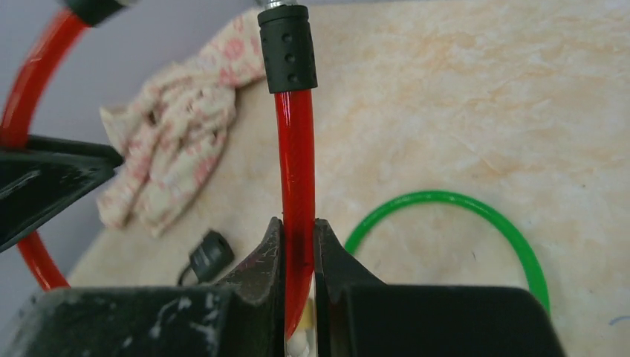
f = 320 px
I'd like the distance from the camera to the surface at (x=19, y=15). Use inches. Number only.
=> 18.7
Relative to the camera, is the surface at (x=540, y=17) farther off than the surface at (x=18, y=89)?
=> Yes.
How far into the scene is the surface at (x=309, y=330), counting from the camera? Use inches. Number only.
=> 12.9
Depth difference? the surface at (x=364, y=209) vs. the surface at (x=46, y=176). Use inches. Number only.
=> 7.3
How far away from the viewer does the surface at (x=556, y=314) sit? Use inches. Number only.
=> 9.7
